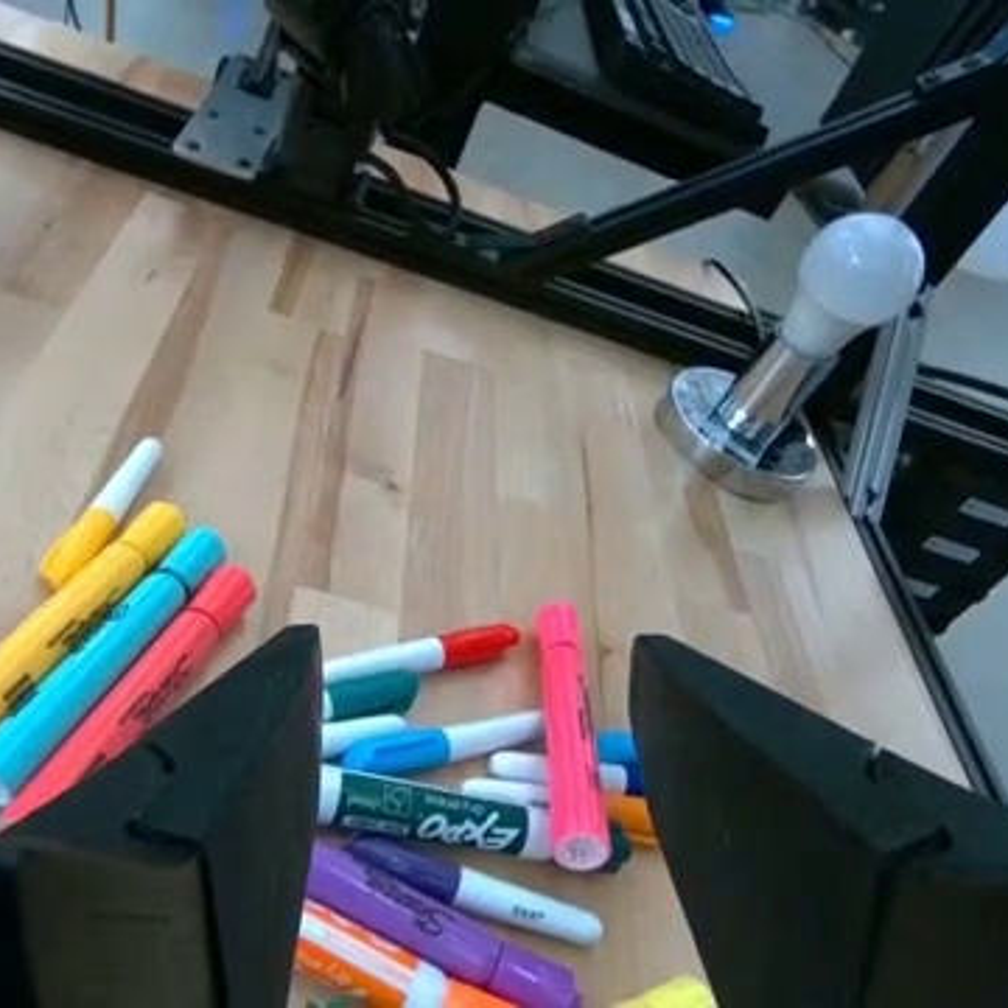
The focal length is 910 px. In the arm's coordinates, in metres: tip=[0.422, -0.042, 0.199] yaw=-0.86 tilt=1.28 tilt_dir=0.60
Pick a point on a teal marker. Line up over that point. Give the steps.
Teal marker: pixel (26, 737)
Where the gripper would land: below the image
Offset right in the image ≈ -0.067 m
Offset up in the image ≈ 0.089 m
Image right, in the arm's axes = (cos(yaw), sin(yaw)) = (cos(-0.86), sin(-0.86)) = (0.652, -0.758)
Image up, in the arm's axes = (-sin(yaw), cos(yaw)) = (0.758, 0.652)
Move = offset right · image right + offset up · image up = -0.067 · (0.652, -0.758) + 0.089 · (0.758, 0.652) = (0.024, 0.109) m
Target = tip + move = (0.422, -0.042) + (0.024, 0.109) = (0.446, 0.067) m
Length of the move = √(0.024² + 0.109²) = 0.112 m
Lined up to begin with (within 0.02 m)? 0.112 ≥ 0.02, so no
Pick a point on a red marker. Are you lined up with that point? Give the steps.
Red marker: pixel (474, 645)
Where the gripper would land: below the image
Offset right in the image ≈ 0.076 m
Offset up in the image ≈ 0.171 m
Image right, in the arm's axes = (cos(yaw), sin(yaw)) = (cos(-0.86), sin(-0.86)) = (0.652, -0.758)
Image up, in the arm's axes = (-sin(yaw), cos(yaw)) = (0.758, 0.652)
Move = offset right · image right + offset up · image up = 0.076 · (0.652, -0.758) + 0.171 · (0.758, 0.652) = (0.179, 0.054) m
Target = tip + move = (0.422, -0.042) + (0.179, 0.054) = (0.601, 0.012) m
Length of the move = √(0.179² + 0.054²) = 0.187 m
Lined up (within 0.02 m)? 0.187 ≥ 0.02, so no
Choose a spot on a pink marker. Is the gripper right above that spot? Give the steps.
Pink marker: pixel (575, 810)
Where the gripper would land: below the image
Offset right in the image ≈ 0.099 m
Offset up in the image ≈ 0.094 m
Image right, in the arm's axes = (cos(yaw), sin(yaw)) = (cos(-0.86), sin(-0.86)) = (0.652, -0.758)
Image up, in the arm's axes = (-sin(yaw), cos(yaw)) = (0.758, 0.652)
Move = offset right · image right + offset up · image up = 0.099 · (0.652, -0.758) + 0.094 · (0.758, 0.652) = (0.136, -0.014) m
Target = tip + move = (0.422, -0.042) + (0.136, -0.014) = (0.558, -0.056) m
Length of the move = √(0.136² + (-0.014)²) = 0.137 m
Lined up (within 0.02 m)? 0.137 ≥ 0.02, so no
